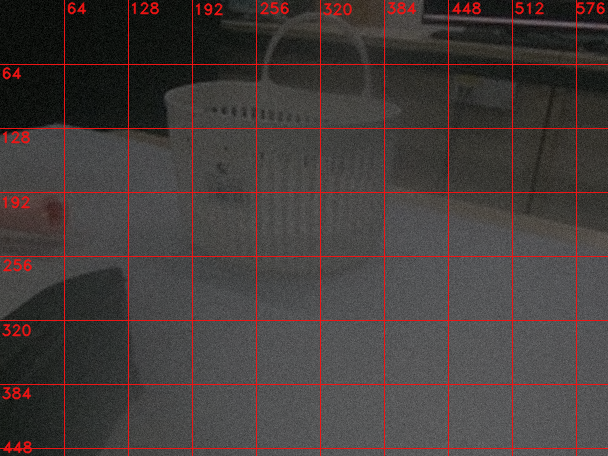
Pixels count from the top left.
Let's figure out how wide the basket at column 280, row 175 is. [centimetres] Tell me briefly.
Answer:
14.4 cm, roughly.
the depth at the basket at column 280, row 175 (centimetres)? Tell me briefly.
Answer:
Roughly 31.5 cm.
